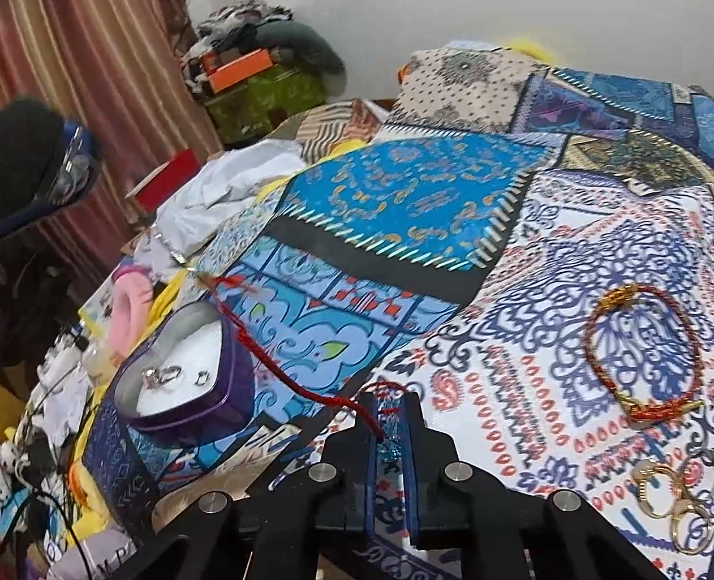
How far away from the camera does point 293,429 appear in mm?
139

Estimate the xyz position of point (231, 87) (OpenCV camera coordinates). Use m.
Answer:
(-0.579, -0.921, 1.323)

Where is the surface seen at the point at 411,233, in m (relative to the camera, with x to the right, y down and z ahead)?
(0.042, -0.044, 0.268)

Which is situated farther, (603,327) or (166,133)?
(166,133)

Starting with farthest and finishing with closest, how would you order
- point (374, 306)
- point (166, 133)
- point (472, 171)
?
point (166, 133) > point (472, 171) > point (374, 306)

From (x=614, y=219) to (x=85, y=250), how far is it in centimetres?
185.9

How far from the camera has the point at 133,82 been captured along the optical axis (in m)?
1.263

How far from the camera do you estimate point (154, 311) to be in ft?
1.823

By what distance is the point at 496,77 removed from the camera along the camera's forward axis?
485mm

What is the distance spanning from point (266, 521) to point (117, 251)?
181.9 cm

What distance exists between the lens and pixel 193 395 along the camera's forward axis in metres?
0.169

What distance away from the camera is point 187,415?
16.3 centimetres

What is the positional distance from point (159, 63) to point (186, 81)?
7.86 inches

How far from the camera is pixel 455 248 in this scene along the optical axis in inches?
9.62

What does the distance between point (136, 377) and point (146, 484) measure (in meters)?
0.075

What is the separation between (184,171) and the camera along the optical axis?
1.085 m

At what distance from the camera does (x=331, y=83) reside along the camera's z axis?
1610mm

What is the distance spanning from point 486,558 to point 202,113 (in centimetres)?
198.0

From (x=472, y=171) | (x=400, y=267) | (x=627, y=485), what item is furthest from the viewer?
(x=472, y=171)

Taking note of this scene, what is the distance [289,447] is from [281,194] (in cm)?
28.3

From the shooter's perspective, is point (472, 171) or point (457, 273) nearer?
point (457, 273)

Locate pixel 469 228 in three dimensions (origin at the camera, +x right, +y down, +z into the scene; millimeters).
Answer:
(83, -46, 248)
